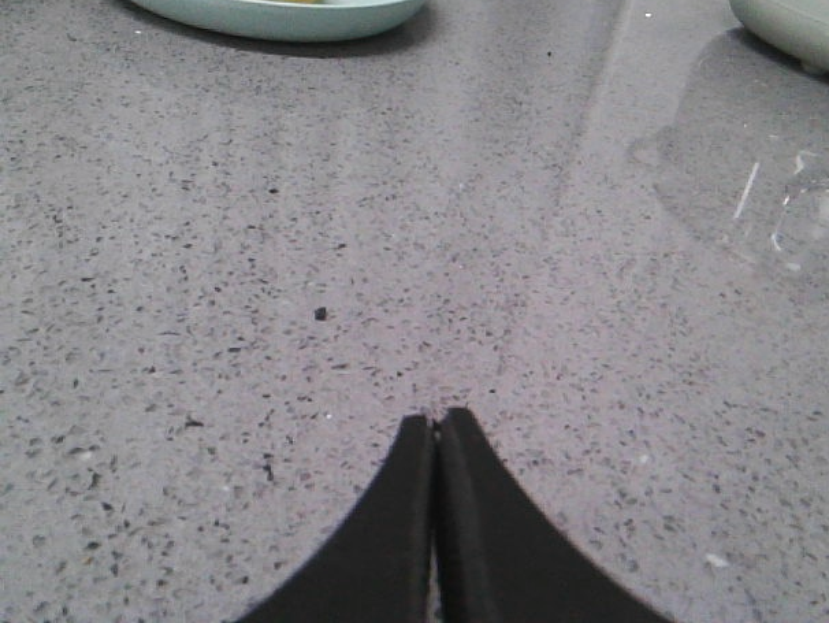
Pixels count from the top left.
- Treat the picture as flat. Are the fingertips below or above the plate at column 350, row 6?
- In the picture, the fingertips are below the plate at column 350, row 6.
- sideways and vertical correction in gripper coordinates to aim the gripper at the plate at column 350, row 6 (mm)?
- Move the gripper 45 mm to the left and 81 mm up.
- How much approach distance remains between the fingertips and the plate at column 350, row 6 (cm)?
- Close to 28 cm.
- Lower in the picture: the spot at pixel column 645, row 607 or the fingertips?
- The spot at pixel column 645, row 607 is lower in the picture.
